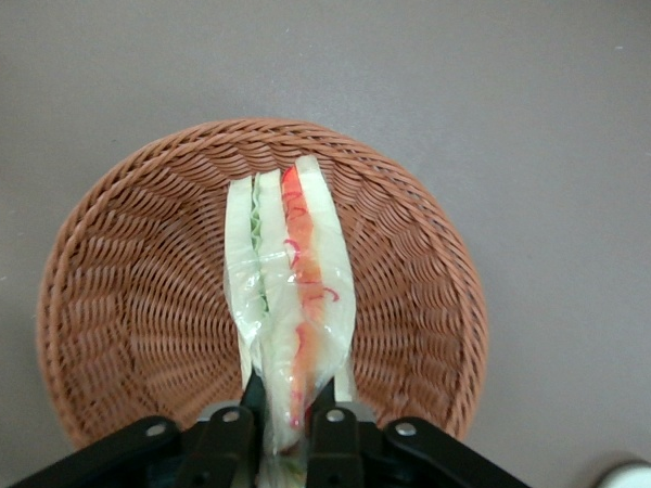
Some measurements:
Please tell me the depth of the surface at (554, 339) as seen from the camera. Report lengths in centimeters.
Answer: 32.5 centimeters
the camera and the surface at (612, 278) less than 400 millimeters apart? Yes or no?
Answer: yes
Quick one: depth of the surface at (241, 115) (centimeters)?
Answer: 30.5 centimeters
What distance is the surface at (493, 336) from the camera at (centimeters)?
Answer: 32.5 centimeters
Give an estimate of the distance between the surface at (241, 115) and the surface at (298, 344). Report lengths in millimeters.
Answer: 218 millimeters
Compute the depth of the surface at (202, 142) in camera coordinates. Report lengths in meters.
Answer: 0.253 meters
